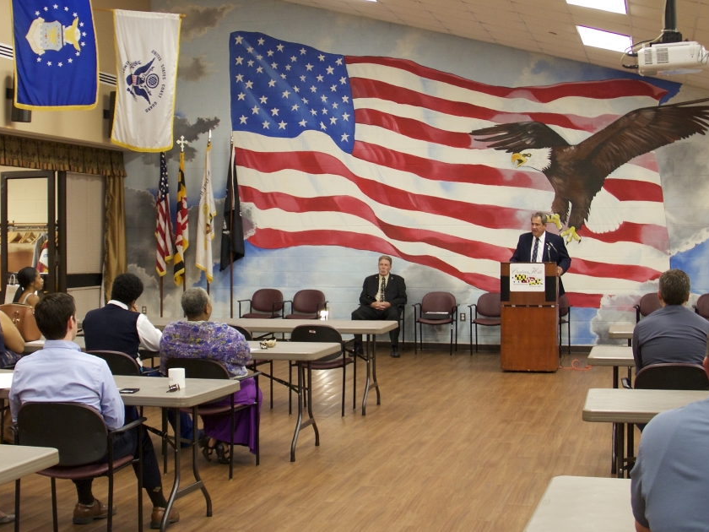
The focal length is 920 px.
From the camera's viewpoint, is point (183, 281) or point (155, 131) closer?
point (155, 131)

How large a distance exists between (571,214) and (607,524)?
896cm

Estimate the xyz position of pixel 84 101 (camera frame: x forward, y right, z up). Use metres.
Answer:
(8.02, -2.41, 1.47)

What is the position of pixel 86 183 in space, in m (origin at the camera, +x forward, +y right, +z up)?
(11.63, -3.47, 1.07)

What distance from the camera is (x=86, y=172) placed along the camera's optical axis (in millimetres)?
11511

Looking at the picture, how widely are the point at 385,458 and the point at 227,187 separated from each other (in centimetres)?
668

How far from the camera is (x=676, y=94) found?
34.9 ft

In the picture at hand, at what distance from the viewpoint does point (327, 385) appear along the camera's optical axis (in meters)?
8.76

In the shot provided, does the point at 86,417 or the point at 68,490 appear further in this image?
the point at 68,490

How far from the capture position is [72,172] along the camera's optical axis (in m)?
11.3

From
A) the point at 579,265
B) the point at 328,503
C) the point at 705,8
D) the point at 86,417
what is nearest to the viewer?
the point at 86,417

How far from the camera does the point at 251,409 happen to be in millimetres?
5556

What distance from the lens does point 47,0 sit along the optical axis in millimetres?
7746

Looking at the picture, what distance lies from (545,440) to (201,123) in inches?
283

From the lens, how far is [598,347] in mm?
5947

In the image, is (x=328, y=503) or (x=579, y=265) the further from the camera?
(x=579, y=265)

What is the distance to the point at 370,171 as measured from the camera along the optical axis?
38.0 feet

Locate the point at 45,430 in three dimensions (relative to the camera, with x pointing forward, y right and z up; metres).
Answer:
(3.75, -1.30, -0.69)

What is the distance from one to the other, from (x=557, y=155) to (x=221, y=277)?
453 centimetres

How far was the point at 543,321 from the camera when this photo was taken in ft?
31.0

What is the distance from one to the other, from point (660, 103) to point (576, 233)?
171 centimetres

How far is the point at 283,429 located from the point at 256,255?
18.0 feet

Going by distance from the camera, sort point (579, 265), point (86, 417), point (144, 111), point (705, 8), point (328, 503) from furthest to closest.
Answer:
point (579, 265) > point (144, 111) > point (705, 8) > point (328, 503) > point (86, 417)
